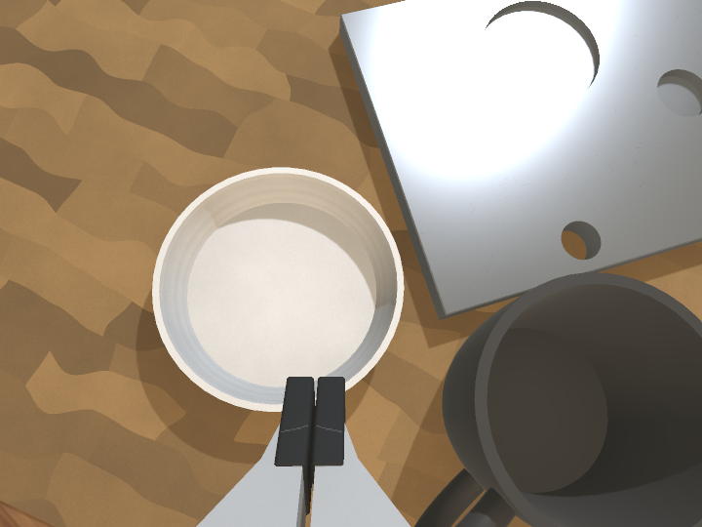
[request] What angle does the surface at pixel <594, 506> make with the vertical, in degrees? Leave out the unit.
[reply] 5
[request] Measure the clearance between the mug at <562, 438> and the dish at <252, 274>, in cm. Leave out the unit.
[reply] 2.4
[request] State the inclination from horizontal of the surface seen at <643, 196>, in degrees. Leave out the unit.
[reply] 0
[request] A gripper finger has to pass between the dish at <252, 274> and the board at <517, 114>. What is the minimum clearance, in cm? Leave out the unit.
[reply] 1.3
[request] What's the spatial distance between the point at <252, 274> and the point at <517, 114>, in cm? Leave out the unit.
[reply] 13.3
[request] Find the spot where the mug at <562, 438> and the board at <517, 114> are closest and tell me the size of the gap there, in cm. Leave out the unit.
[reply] 0.6
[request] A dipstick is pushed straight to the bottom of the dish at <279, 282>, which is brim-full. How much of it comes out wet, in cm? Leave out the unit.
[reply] 1.5
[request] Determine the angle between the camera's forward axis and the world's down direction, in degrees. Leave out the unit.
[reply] 15
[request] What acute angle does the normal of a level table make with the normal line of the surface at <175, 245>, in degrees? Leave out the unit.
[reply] 70
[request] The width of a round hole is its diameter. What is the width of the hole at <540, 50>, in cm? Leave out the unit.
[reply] 5.4
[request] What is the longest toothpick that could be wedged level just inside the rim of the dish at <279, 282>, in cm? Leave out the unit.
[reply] 8.9
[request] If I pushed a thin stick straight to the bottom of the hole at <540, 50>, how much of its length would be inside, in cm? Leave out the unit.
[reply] 0.4
